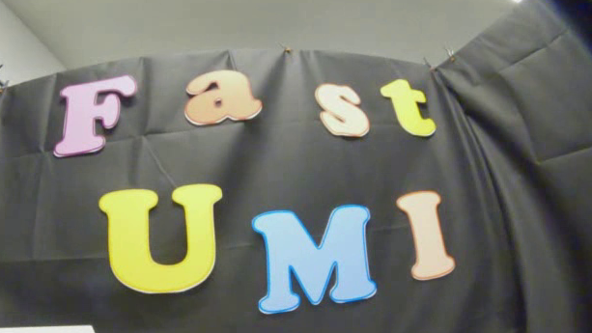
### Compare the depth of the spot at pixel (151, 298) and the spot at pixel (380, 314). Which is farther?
The spot at pixel (380, 314) is deeper.

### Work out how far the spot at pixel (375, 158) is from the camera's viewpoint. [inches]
About 41.7 in from the camera.

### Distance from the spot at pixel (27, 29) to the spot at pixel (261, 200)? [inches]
It comes to 103.1 in.

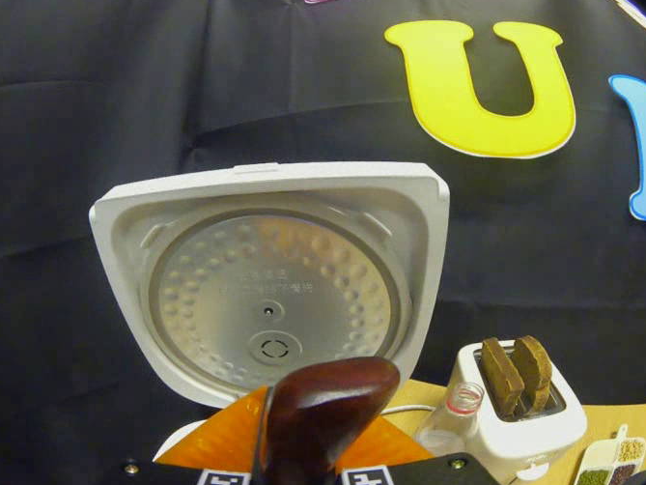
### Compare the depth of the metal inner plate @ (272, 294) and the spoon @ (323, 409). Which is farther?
The metal inner plate is deeper.

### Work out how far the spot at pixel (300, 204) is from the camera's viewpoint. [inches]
About 6.7 in from the camera.

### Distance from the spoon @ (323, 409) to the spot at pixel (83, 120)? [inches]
It comes to 34.9 in.

